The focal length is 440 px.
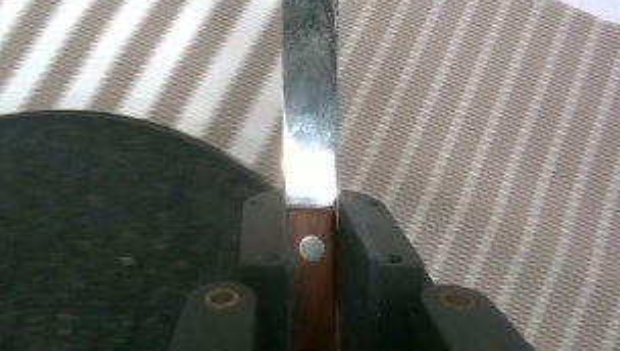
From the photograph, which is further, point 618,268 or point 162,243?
point 618,268

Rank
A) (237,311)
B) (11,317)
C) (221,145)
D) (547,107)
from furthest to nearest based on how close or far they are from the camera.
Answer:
(547,107) > (221,145) > (11,317) > (237,311)

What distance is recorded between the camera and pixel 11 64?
16.5 centimetres

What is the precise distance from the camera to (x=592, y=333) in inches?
6.52

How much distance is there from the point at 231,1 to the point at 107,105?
0.219 feet

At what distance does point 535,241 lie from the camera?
0.17 metres

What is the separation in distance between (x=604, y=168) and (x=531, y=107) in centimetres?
3.7

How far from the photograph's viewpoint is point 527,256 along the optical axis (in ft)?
0.56

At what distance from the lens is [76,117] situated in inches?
5.38

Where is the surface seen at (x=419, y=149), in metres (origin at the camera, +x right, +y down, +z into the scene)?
(0.041, -0.009, 0.176)

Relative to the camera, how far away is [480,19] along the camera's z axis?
0.650 feet

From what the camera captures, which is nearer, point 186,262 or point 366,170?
point 186,262

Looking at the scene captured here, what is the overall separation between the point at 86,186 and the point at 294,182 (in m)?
0.08

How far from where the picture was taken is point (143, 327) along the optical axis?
5.21 inches

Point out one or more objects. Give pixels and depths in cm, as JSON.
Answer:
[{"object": "knife", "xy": [311, 101], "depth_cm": 10.1}]

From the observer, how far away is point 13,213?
5.24 inches

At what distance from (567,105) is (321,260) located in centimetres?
14.7

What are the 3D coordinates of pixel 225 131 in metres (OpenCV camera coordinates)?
(-0.033, -0.017, 0.168)
